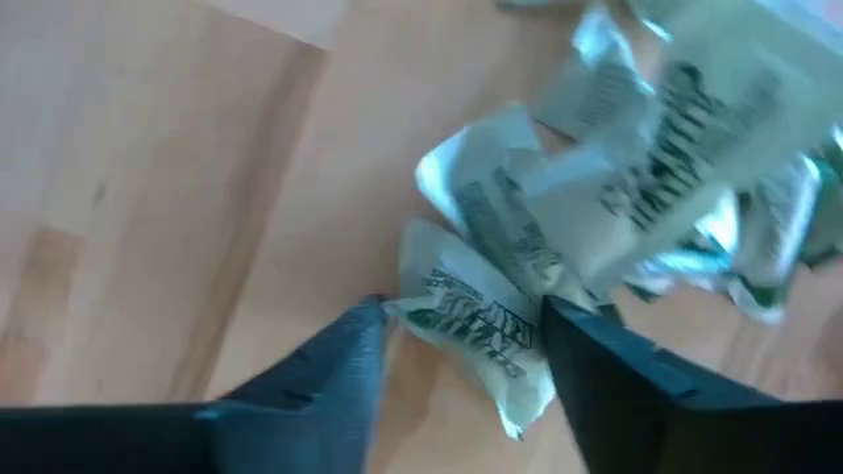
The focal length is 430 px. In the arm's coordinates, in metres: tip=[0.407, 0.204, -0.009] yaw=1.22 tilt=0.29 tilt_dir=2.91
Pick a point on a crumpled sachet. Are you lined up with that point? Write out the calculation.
Crumpled sachet: pixel (477, 333)
Where the gripper would land: (469, 312)
Gap right in the picture ~ 0.000 m
Gap up in the picture ~ -0.001 m
Picture right, in the arm's axes = (cos(yaw), sin(yaw)) = (cos(1.22), sin(1.22)) = (0.344, 0.939)
Picture up, in the arm's axes = (-sin(yaw), cos(yaw)) = (-0.939, 0.344)
Move = gap right * picture right + gap up * picture up = 0.000 * (0.344, 0.939) + (-0.001) * (-0.939, 0.344) = (0.001, 0.000) m
Goal = tip + move = (0.407, 0.204) + (0.001, 0.000) = (0.408, 0.204) m
Length of the move = sqrt(0.001**2 + 0.000**2) = 0.001 m
Lined up (within 0.02 m)? 0.001 < 0.02, so yes
